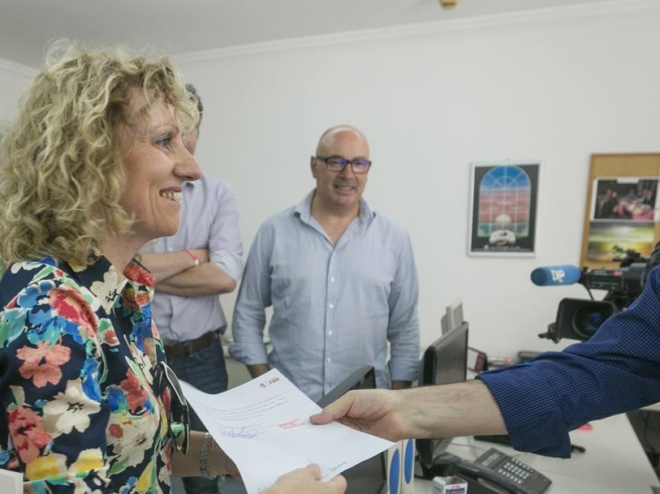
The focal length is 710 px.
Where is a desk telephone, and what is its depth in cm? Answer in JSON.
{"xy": [495, 478], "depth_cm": 137.9}
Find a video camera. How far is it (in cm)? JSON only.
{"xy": [601, 281], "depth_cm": 158.3}
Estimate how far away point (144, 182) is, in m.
0.954
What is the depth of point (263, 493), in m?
0.859
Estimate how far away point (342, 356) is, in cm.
181.0
